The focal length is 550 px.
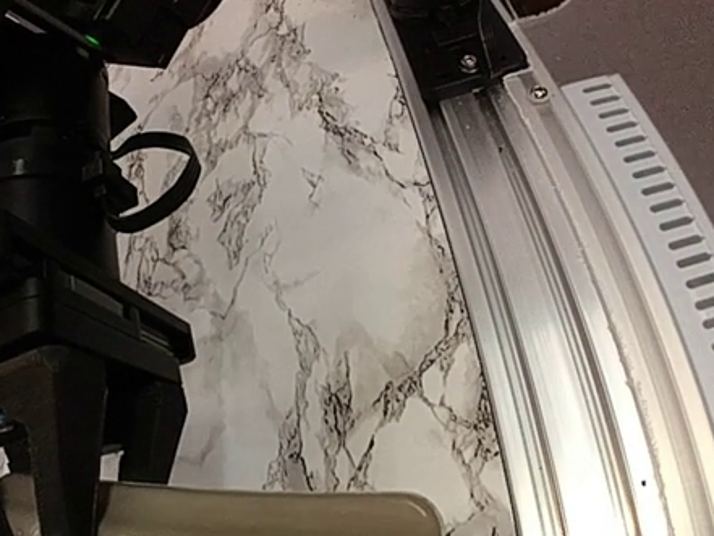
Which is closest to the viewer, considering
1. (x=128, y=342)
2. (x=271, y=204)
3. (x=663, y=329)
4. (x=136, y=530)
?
(x=136, y=530)

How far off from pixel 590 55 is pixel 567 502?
0.833ft

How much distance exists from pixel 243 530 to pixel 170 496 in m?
0.021

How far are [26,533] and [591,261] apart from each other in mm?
243

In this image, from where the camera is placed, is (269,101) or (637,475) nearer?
(637,475)

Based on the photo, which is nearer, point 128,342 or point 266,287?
point 128,342

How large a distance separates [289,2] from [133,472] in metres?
0.424

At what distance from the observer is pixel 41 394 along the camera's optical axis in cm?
10.5

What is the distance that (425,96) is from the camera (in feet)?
1.047

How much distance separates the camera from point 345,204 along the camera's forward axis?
302 millimetres

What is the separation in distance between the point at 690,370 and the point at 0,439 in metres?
0.245

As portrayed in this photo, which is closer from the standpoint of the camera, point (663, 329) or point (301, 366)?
point (663, 329)

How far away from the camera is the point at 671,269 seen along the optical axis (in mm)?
221

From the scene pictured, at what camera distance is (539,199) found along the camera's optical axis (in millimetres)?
263

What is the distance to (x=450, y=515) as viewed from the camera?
0.665 feet

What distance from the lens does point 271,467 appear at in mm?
238

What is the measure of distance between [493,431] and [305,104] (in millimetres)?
247

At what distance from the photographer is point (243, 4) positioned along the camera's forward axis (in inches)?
18.61

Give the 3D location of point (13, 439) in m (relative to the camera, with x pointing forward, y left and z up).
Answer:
(0.115, 0.087, -0.042)

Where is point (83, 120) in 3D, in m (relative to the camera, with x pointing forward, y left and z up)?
(0.163, 0.090, 0.051)

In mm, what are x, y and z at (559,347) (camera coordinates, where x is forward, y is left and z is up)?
(223, -87, -33)

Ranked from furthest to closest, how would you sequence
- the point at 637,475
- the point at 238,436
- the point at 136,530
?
the point at 238,436
the point at 637,475
the point at 136,530

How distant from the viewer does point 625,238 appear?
0.775 ft
